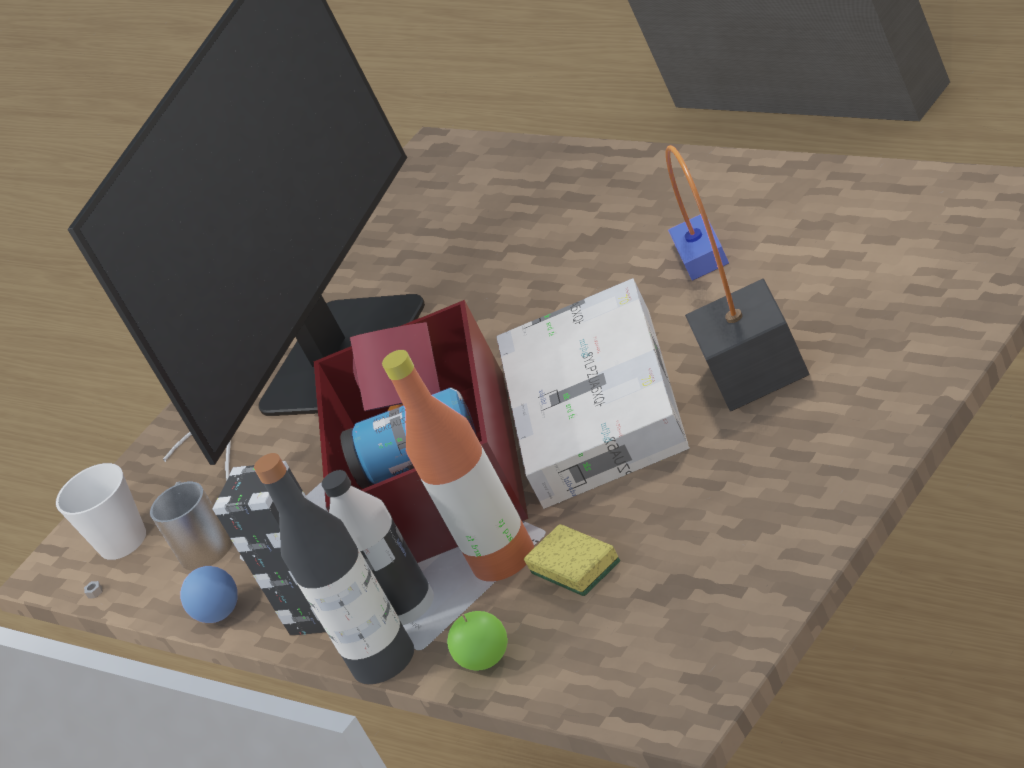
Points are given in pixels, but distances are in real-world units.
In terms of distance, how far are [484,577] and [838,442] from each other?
0.424 m

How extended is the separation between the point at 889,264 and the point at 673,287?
286mm

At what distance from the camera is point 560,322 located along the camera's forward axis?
143.67 inches

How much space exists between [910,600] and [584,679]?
986mm

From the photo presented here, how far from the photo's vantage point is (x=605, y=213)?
390.1cm

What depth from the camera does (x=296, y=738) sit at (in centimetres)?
269.3

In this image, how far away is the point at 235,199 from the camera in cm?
370.2

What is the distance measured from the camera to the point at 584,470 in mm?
3444

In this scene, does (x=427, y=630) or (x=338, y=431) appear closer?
(x=427, y=630)

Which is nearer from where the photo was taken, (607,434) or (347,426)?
(607,434)

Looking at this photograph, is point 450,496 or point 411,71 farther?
point 411,71

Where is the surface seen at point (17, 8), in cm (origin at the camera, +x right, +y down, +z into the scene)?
(-110.7, -84.1, 678.0)

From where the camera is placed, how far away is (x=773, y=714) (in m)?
4.016

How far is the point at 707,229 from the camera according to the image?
339.9 cm

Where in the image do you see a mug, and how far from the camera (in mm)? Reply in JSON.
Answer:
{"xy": [373, 356], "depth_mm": 3517}

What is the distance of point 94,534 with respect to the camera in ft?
12.163

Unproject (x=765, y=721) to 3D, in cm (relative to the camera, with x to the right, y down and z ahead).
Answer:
(33.6, 44.7, 401.2)

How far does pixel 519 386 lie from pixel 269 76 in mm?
533
